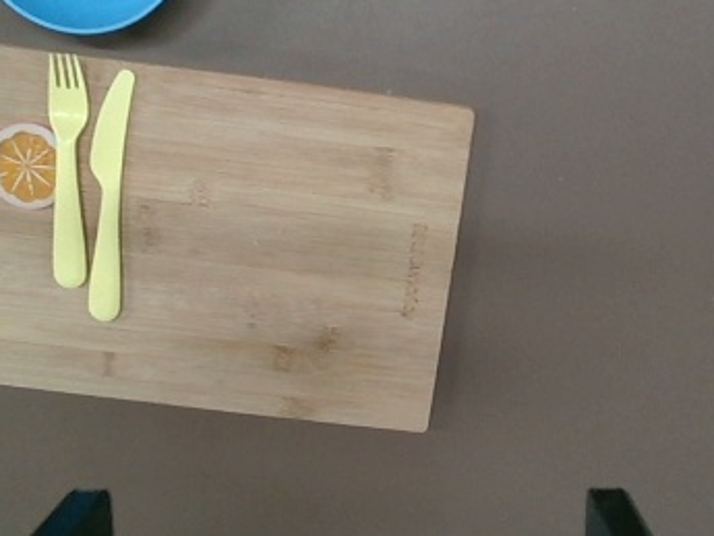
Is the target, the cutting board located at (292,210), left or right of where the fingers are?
left
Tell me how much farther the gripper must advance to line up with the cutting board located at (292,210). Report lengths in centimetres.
about 39.0 centimetres
